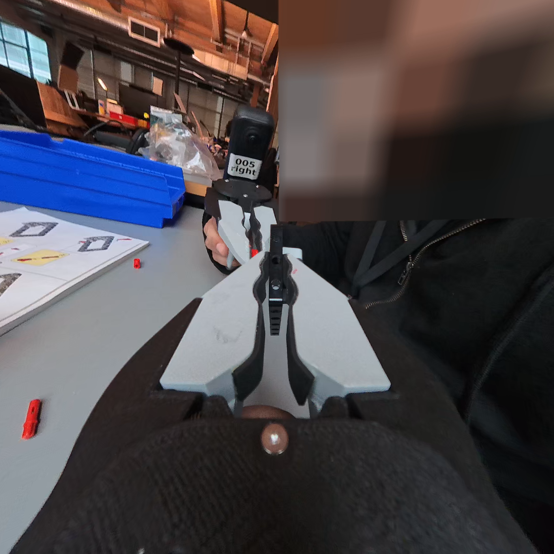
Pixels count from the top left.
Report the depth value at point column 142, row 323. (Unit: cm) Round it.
23cm
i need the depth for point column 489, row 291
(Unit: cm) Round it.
21cm
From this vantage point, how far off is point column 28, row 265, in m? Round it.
0.25m
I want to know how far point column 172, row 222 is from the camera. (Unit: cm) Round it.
51cm
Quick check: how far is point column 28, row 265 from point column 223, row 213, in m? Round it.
0.22m
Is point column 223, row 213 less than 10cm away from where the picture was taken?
Nope
